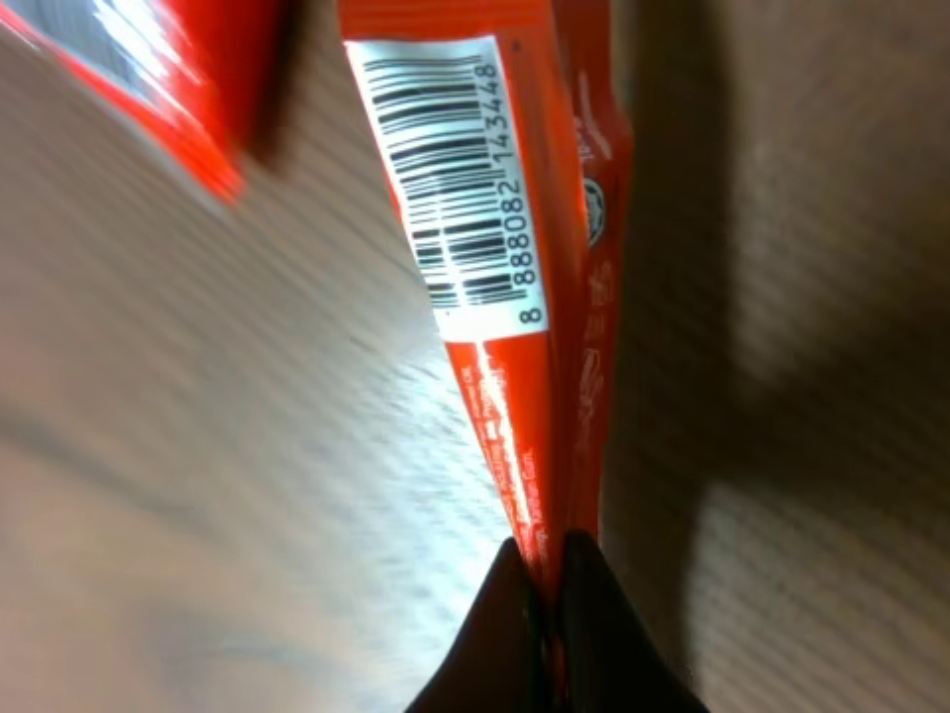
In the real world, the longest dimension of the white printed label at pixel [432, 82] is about 32 millimetres.
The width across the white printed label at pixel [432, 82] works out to 14 millimetres.
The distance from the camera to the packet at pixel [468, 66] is 66 millimetres.
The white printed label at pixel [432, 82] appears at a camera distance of 67 millimetres.
